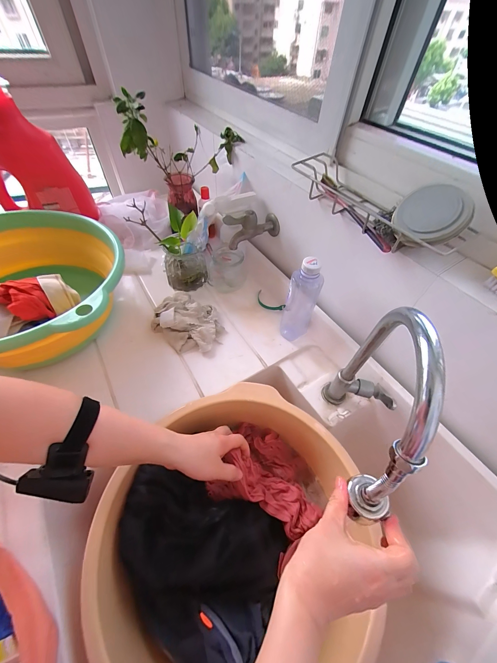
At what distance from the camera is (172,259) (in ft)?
1.889

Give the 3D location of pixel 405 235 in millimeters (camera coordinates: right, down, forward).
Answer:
(203, -123, 333)

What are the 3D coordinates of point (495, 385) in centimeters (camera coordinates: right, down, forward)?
(34.8, 7.7, 36.3)

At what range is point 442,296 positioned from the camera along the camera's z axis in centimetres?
34.8

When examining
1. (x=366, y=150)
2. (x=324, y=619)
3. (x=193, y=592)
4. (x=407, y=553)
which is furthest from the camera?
(x=366, y=150)

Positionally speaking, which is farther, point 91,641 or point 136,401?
point 136,401

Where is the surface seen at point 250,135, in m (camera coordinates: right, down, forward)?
(0.004, -0.497, 0.656)

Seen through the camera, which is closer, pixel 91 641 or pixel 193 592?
pixel 91 641

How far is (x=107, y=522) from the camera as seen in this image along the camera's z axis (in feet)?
1.140

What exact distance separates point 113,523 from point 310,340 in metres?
0.448

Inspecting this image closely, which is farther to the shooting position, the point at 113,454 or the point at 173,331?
the point at 173,331

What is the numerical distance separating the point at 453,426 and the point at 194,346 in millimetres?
458

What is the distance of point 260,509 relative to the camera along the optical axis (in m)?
0.403

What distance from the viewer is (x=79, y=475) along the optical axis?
304 millimetres

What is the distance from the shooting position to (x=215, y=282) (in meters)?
0.647

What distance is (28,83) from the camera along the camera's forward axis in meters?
0.719

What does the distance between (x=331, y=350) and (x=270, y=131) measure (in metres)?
0.538

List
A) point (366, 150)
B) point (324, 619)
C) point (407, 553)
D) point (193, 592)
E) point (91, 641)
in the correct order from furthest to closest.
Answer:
1. point (366, 150)
2. point (193, 592)
3. point (91, 641)
4. point (407, 553)
5. point (324, 619)

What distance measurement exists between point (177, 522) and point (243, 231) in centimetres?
51.8

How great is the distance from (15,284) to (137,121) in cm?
40.7

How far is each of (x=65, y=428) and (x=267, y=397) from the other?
0.954 ft

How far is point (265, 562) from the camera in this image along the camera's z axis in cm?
34.4

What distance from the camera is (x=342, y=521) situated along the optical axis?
268 mm
